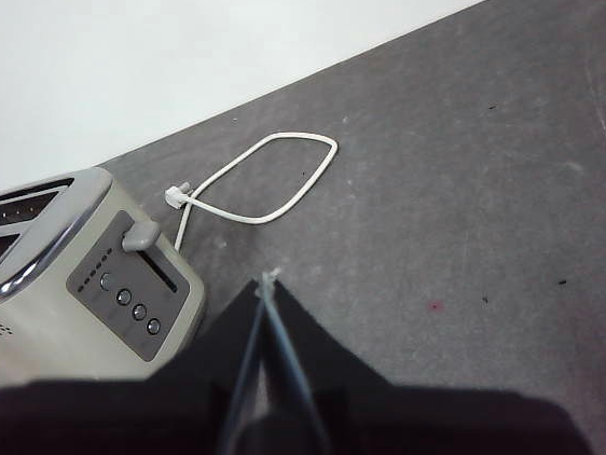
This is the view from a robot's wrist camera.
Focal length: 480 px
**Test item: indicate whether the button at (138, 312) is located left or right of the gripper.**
From what I can see, left.

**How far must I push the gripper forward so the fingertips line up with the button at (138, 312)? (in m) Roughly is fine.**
Estimated 0.23 meters.

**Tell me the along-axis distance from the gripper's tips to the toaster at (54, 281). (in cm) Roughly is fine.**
Roughly 19 centimeters ahead of the tips.

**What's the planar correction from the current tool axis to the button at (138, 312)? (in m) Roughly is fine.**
The gripper should go 0.11 meters left and 0.17 meters down.

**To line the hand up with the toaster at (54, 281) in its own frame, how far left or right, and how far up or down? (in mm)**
Go 157 millimeters left and 114 millimeters down.

